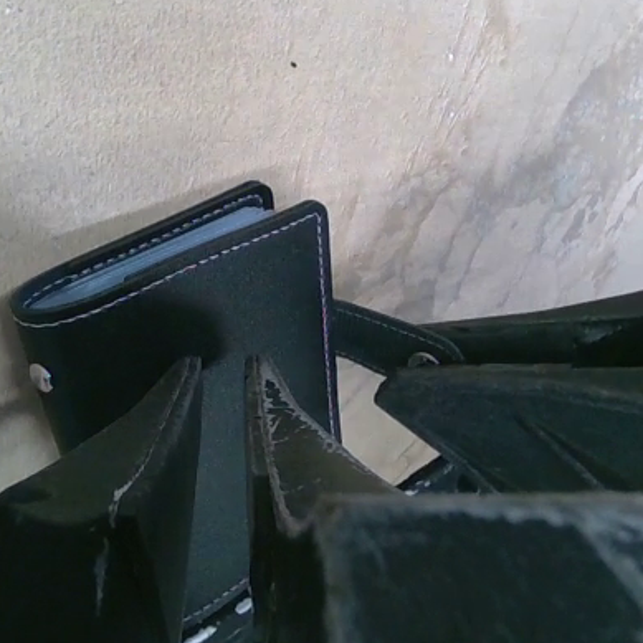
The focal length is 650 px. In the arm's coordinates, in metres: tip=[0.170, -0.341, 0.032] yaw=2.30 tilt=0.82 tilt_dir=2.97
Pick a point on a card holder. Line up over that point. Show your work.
Card holder: pixel (225, 296)
Going straight down, the gripper lands at: (210, 361)
Gap right in the image: about 0.003 m
Gap up in the image: about 0.016 m
Image right, in the arm's axes = (cos(yaw), sin(yaw)) = (cos(2.30), sin(2.30)) = (-0.666, 0.746)
Image up, in the arm's axes = (-sin(yaw), cos(yaw)) = (-0.746, -0.666)
Move = gap right * image right + gap up * image up = 0.003 * (-0.666, 0.746) + 0.016 * (-0.746, -0.666) = (-0.014, -0.008) m
Target = tip + move = (0.170, -0.341) + (-0.014, -0.008) = (0.156, -0.349) m
Length of the move = sqrt((-0.014)^2 + (-0.008)^2) = 0.016 m
Lined up already (within 0.02 m)? 0.016 < 0.02, so yes
